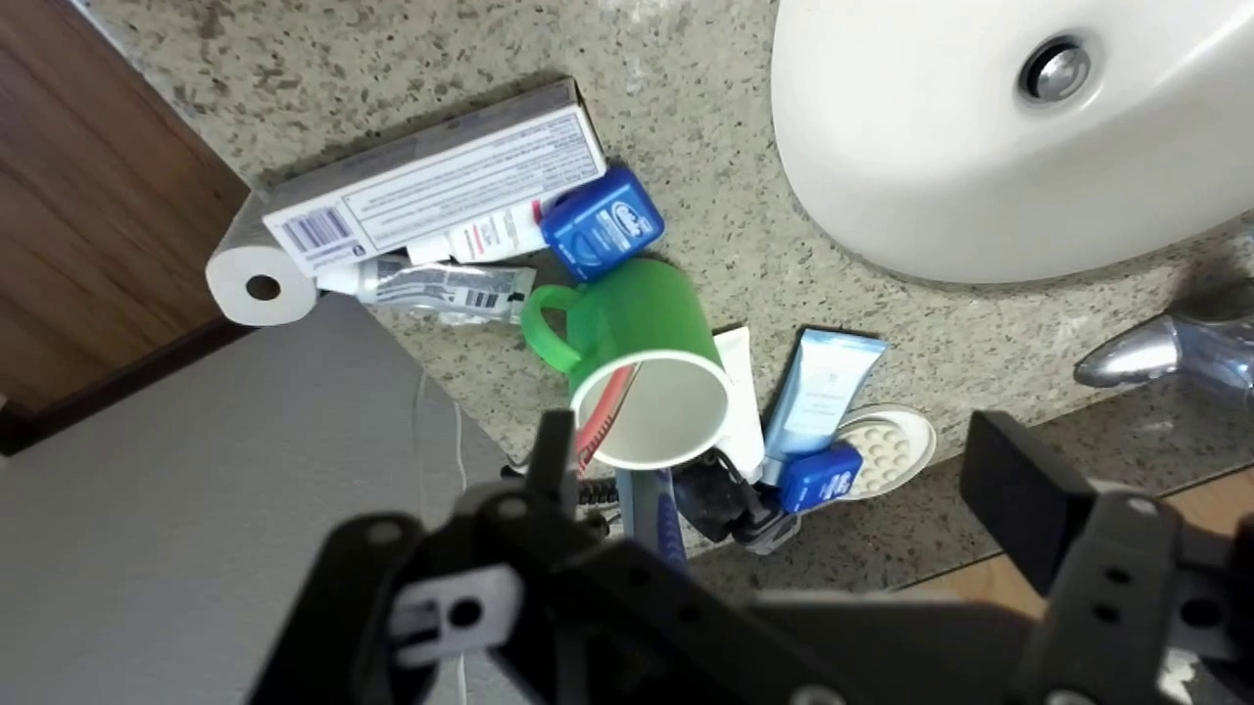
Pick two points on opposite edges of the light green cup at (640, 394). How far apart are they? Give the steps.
Physical size ~ 9.7 cm
Opposite edges: (597, 281), (668, 466)
Size in the image = sqrt((668 - 597)**2 + (466 - 281)**2) = 198 px
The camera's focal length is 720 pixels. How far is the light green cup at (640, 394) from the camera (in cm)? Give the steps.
Distance = focal length * physical size / size in the image = 720 * 9.7 / 198 = 35.3 cm
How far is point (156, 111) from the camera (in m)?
1.076
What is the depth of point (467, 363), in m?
0.405
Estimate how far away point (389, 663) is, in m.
0.086
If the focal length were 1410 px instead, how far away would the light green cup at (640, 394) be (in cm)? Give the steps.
Distance = focal length * physical size / size in the image = 1410 * 9.7 / 198 = 69.1 cm
